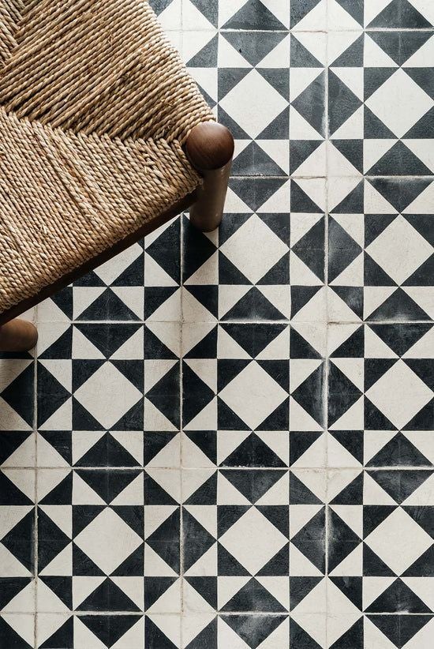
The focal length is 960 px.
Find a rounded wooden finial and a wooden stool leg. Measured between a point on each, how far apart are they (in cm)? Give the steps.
Rounded wooden finial: at (209, 146), depth ≈ 92.2 cm
Wooden stool leg: at (212, 171), depth ≈ 93.7 cm
Offset across the image ≈ 2.2 cm
Depth offset = 93.7 - 92.2 = 1.5 cm
Distance = √(offset across the image² + depth offset²) = √(2.2² + 1.5²) = 2.7 cm
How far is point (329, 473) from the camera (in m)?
1.25
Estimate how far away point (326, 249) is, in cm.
125.5
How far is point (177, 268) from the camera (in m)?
1.25
